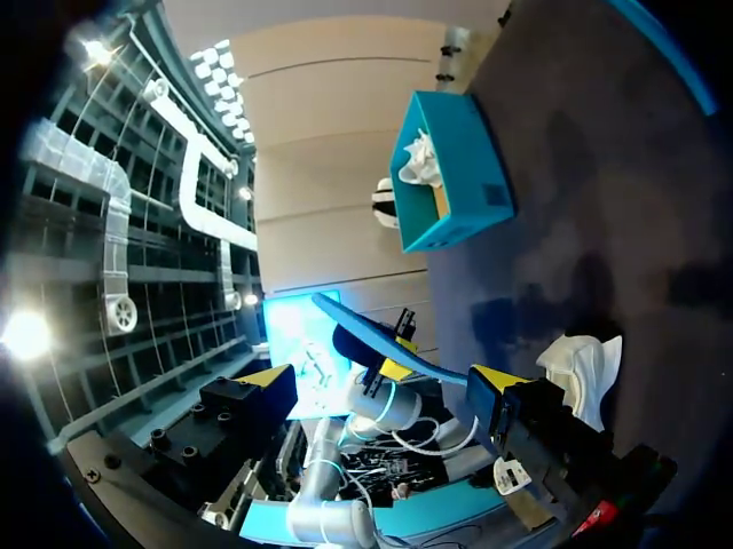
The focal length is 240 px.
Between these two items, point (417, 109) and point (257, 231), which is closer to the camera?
point (417, 109)

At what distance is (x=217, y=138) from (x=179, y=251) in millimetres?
2732

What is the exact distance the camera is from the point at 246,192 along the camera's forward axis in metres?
4.871

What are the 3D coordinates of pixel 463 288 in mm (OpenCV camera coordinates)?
(233, 22, 673)

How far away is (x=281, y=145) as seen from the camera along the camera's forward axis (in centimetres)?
193.8

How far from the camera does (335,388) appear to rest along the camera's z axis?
178.4 centimetres

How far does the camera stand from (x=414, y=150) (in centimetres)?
56.3

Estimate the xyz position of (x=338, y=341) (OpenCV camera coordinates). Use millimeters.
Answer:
(-65, 88, 341)

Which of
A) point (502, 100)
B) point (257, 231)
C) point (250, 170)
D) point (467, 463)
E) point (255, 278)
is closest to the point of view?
point (502, 100)

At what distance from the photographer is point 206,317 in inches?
178.24

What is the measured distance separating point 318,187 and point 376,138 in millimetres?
744

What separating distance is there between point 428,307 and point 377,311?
1.572ft

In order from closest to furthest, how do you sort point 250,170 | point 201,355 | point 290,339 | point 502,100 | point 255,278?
point 502,100 → point 290,339 → point 201,355 → point 250,170 → point 255,278

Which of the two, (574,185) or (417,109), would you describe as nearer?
(574,185)

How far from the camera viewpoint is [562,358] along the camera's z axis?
205 millimetres

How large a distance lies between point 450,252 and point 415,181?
0.241 meters

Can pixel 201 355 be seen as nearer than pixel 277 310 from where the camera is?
No

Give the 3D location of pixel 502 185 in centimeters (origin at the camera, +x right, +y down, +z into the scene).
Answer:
(22.5, -18.0, 39.0)

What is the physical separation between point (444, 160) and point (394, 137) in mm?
2089

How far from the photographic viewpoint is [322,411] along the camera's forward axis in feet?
5.708

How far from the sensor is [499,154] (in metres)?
0.390

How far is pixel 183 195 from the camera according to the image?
2.740m

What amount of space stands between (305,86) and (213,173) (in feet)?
14.140
